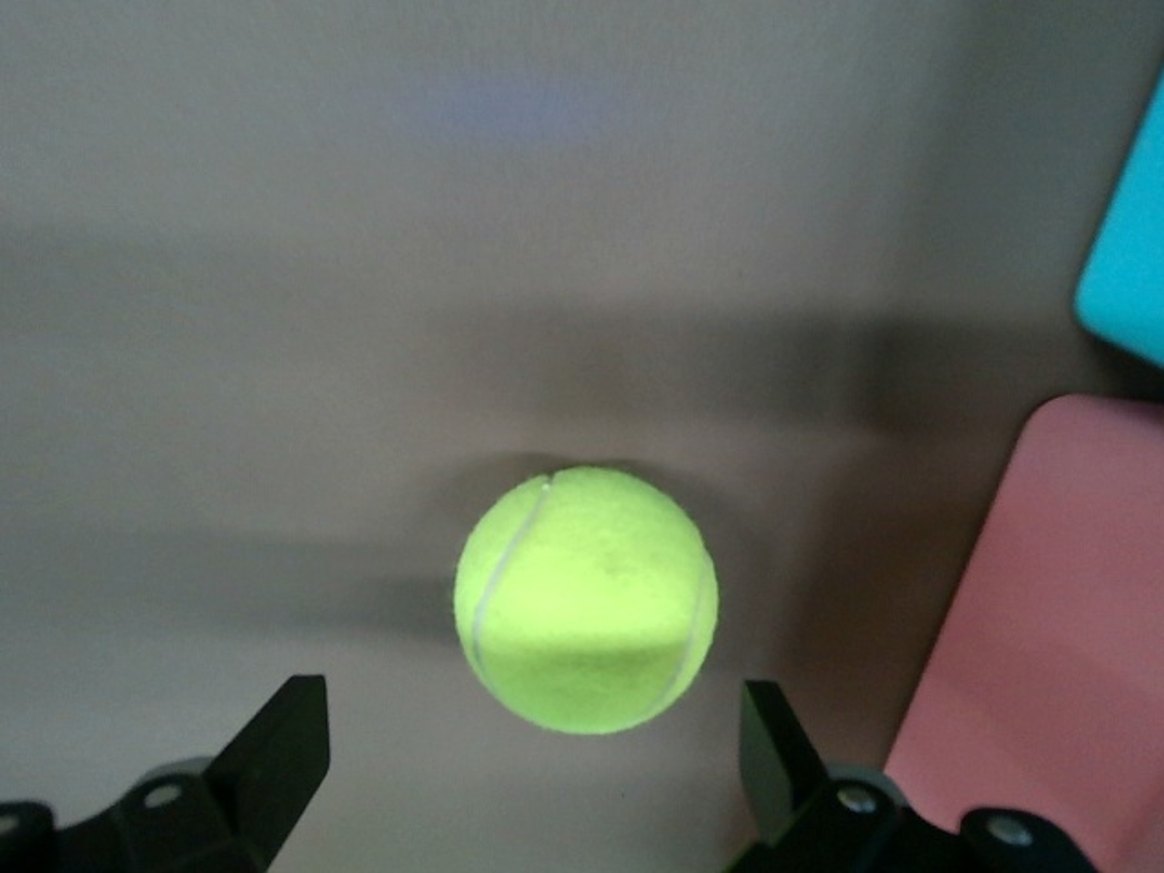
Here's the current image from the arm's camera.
would the ball at (586, 597) be more than 0.03 meters across
Answer:
yes
